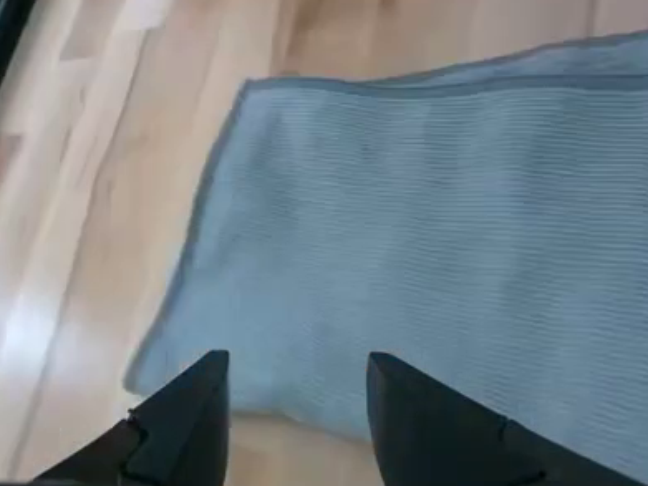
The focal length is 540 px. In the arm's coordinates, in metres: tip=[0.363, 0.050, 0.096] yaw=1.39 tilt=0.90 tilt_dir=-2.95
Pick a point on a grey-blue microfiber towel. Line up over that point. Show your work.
Grey-blue microfiber towel: pixel (494, 218)
Going straight down, the gripper lands at: (394, 444)
Offset right in the image ≈ 0.047 m
Offset up in the image ≈ 0.075 m
Image right, in the arm's axes = (cos(yaw), sin(yaw)) = (cos(1.39), sin(1.39)) = (0.180, 0.984)
Image up, in the arm's axes = (-sin(yaw), cos(yaw)) = (-0.984, 0.180)
Move = offset right * image right + offset up * image up = 0.047 * (0.180, 0.984) + 0.075 * (-0.984, 0.180) = (-0.065, 0.060) m
Goal = tip + move = (0.363, 0.050) + (-0.065, 0.060) = (0.298, 0.110) m
Length of the move = sqrt((-0.065)^2 + 0.060^2) = 0.088 m
Lined up before moving (within 0.02 m)? 0.088 >= 0.02, so no
